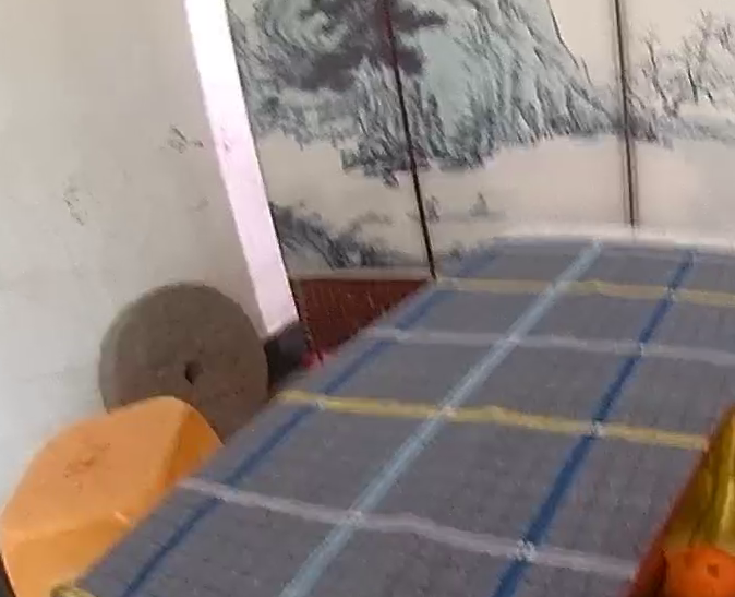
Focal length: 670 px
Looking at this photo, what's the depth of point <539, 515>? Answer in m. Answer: Approximately 0.319 meters
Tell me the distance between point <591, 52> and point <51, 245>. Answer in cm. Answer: Approximately 121.7 centimeters
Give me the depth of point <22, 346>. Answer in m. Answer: Approximately 1.422 meters
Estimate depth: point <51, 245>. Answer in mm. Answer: Approximately 1472 millimeters
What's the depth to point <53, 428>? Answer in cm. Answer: Approximately 148.0 centimeters
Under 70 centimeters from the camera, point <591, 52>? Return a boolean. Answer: False
